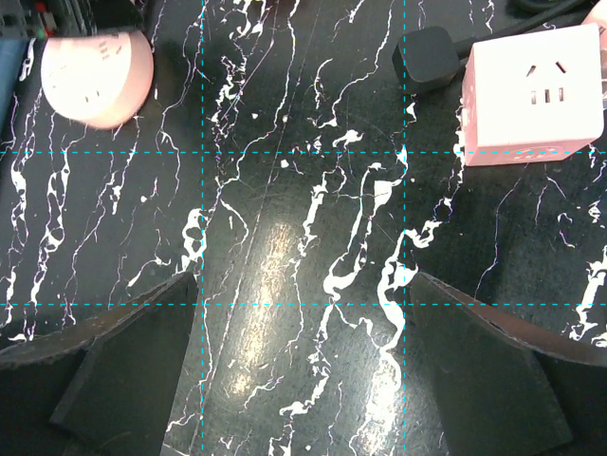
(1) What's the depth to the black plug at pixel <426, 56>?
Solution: 230 mm.
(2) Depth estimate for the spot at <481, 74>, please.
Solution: 200 mm.
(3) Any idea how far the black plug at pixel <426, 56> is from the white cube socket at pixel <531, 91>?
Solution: 68 mm.
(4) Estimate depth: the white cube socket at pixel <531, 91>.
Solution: 192 mm.
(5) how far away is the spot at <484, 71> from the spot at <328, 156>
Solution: 120 mm.
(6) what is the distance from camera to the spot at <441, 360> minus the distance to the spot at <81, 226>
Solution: -234 mm.
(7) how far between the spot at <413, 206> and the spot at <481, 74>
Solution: 95 mm.
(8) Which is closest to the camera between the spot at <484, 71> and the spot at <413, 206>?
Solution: The spot at <484, 71>.
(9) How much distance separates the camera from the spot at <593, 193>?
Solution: 233 mm.
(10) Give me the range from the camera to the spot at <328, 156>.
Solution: 284 mm.
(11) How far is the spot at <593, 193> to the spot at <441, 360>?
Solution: 193 mm.
